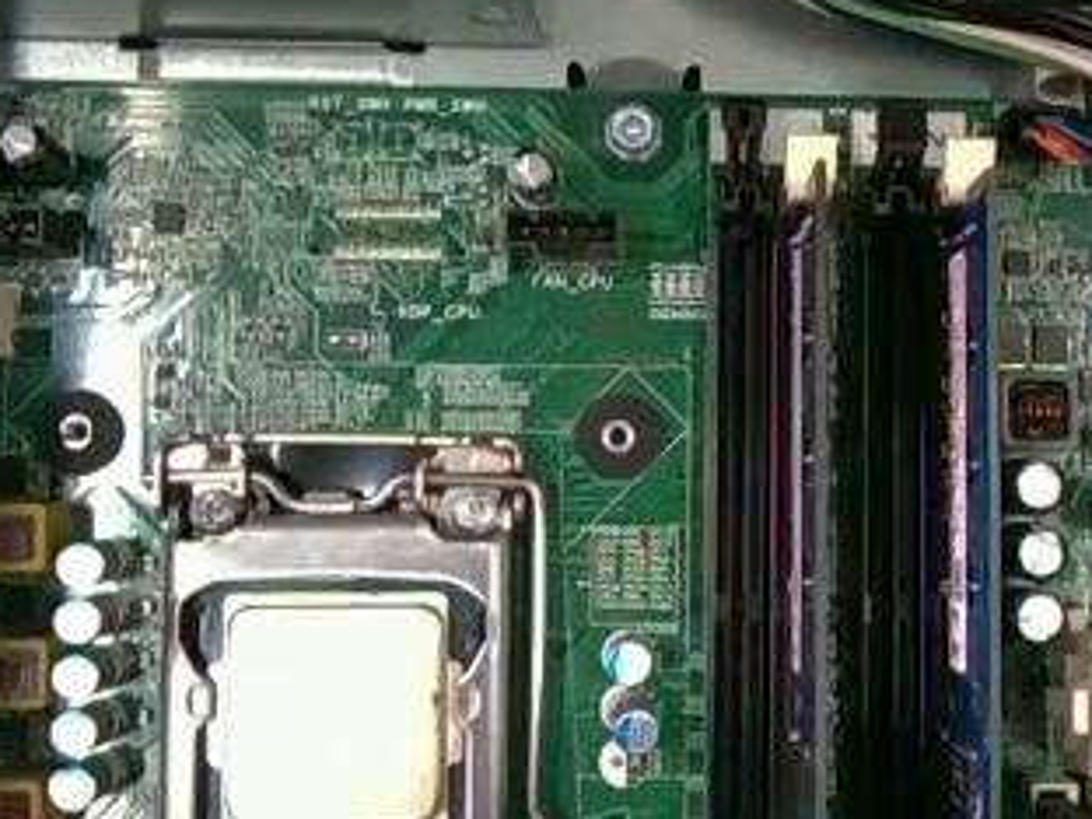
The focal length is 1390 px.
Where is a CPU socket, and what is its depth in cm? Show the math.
Pixel: (358, 673)
Opposite edges: (166, 701), (537, 701)
Size in the image = 537 - 166 = 371 px
Actual size ≈ 4.9 cm
Depth = focal length · actual size / size in the image = 1390 · 4.9 / 371 = 18.4 cm
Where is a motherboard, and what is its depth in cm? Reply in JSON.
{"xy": [302, 596], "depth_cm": 18.7}
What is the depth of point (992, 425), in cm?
17.7
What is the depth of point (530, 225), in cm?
19.1
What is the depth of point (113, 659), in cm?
18.7
